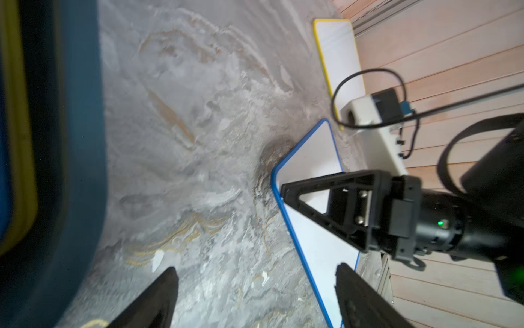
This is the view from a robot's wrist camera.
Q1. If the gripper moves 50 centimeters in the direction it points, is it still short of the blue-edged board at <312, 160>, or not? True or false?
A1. false

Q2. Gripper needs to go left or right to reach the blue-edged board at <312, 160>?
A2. right

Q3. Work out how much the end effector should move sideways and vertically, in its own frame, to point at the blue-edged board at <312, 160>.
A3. right: 8.9 centimeters, then down: 3.5 centimeters

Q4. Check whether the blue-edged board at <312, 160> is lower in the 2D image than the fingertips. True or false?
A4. false

